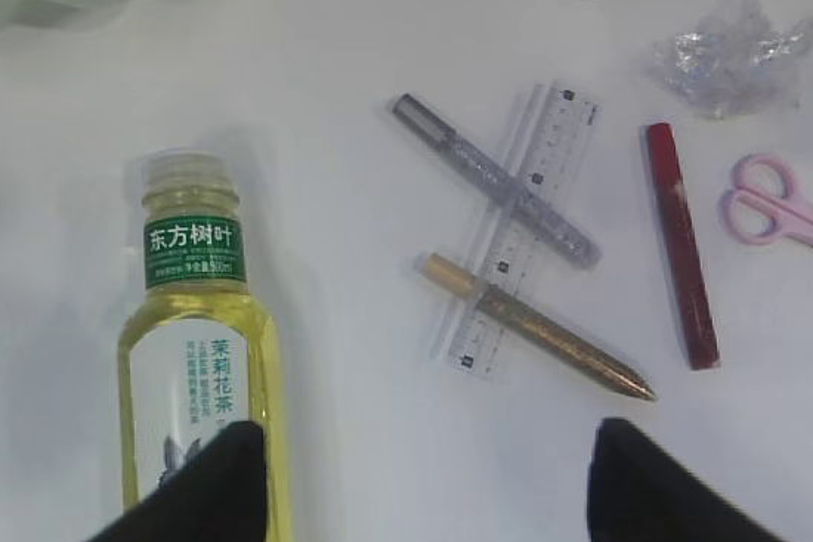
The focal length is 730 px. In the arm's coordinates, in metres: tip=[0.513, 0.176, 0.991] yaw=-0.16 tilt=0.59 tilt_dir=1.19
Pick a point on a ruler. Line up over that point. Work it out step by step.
Ruler: pixel (560, 132)
Spot straight below the gripper: (351, 442)
Gap right in the picture ≈ 0.103 m
Gap up in the picture ≈ 0.156 m
Picture right, in the arm's axes = (cos(yaw), sin(yaw)) = (cos(-0.16), sin(-0.16)) = (0.987, -0.159)
Picture up, in the arm's axes = (-sin(yaw), cos(yaw)) = (0.159, 0.987)
Move = gap right × picture right + gap up × picture up = 0.103 × (0.987, -0.159) + 0.156 × (0.159, 0.987) = (0.126, 0.138) m
Target = tip + move = (0.513, 0.176) + (0.126, 0.138) = (0.639, 0.314) m
Distance to move = √(0.126² + 0.138²) = 0.187 m
Already lined up (within 0.02 m)? 0.187 ≥ 0.02, so no
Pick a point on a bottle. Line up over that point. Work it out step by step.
Bottle: pixel (197, 358)
Spot straight below the gripper: (351, 442)
Gap right in the picture ≈ -0.063 m
Gap up in the picture ≈ 0.032 m
Picture right, in the arm's axes = (cos(yaw), sin(yaw)) = (cos(-0.16), sin(-0.16)) = (0.987, -0.159)
Picture up, in the arm's axes = (-sin(yaw), cos(yaw)) = (0.159, 0.987)
Move = gap right × picture right + gap up × picture up = -0.063 × (0.987, -0.159) + 0.032 × (0.159, 0.987) = (-0.057, 0.042) m
Target = tip + move = (0.513, 0.176) + (-0.057, 0.042) = (0.456, 0.218) m
Distance to move = √((-0.057)² + 0.042²) = 0.071 m
Already lined up (within 0.02 m)? 0.071 ≥ 0.02, so no
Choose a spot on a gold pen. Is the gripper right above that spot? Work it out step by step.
Gold pen: pixel (594, 362)
Spot straight below the gripper: (351, 442)
Gap right in the picture ≈ 0.117 m
Gap up in the picture ≈ 0.039 m
Picture right, in the arm's axes = (cos(yaw), sin(yaw)) = (cos(-0.16), sin(-0.16)) = (0.987, -0.159)
Picture up, in the arm's axes = (-sin(yaw), cos(yaw)) = (0.159, 0.987)
Move = gap right × picture right + gap up × picture up = 0.117 × (0.987, -0.159) + 0.039 × (0.159, 0.987) = (0.122, 0.020) m
Target = tip + move = (0.513, 0.176) + (0.122, 0.020) = (0.635, 0.196) m
Distance to move = √(0.122² + 0.020²) = 0.124 m
Lined up (within 0.02 m)? 0.124 ≥ 0.02, so no
